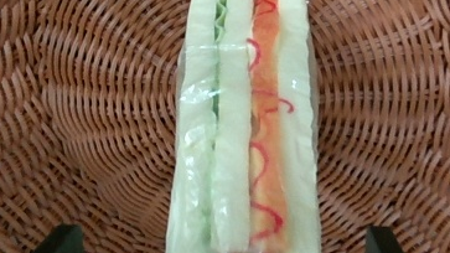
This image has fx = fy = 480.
Measured sideways from the fingers, the position of the basket at pixel <434, 87> is 99 millimetres to the right.
Measured sideways from the fingers, the position of the sandwich at pixel <244, 135> is 6 millimetres to the right.
The basket at pixel <434, 87> has a depth from the camera of 243 millimetres.
Pointing the TCP at the basket at pixel <434, 87> means moving it in the image up.
